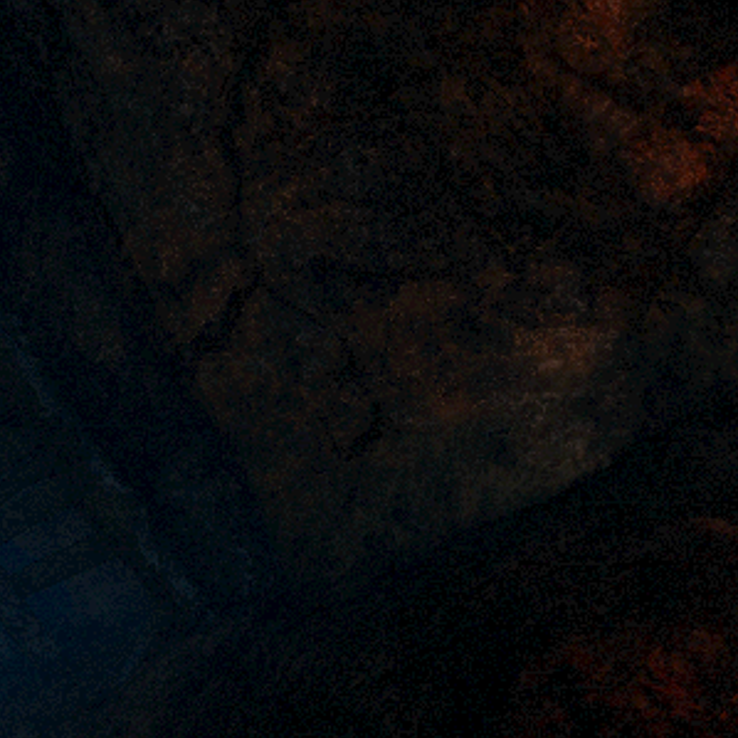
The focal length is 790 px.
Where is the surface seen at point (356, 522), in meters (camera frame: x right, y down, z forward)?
(-0.06, 0.95, 4.82)

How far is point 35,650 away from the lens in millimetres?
7524

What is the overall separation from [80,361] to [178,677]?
2.38 m

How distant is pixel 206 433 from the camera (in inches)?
235

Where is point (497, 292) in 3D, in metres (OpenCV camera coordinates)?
(0.73, -0.41, 4.35)

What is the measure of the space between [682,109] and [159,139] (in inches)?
114

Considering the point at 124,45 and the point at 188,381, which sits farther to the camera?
the point at 188,381

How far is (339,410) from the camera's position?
489 centimetres

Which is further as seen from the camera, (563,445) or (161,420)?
(161,420)

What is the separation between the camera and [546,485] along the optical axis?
4.55 metres

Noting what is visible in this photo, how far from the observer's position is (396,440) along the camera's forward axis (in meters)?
4.82

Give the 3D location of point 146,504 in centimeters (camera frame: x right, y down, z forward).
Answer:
(-165, 105, 611)

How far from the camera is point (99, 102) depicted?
4.88 metres

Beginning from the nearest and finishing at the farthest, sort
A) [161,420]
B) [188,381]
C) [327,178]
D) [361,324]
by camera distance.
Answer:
[327,178] < [361,324] < [188,381] < [161,420]

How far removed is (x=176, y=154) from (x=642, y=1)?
2.73 metres

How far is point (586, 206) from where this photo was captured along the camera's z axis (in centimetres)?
386

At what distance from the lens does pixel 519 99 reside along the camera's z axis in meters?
3.65

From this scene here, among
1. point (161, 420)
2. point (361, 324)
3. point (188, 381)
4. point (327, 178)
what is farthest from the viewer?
point (161, 420)

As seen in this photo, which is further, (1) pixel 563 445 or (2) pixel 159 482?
(2) pixel 159 482

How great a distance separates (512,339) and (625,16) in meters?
1.74

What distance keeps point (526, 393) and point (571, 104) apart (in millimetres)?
1607

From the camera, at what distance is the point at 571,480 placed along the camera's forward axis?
14.8ft

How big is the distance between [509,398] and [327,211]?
1.47 metres
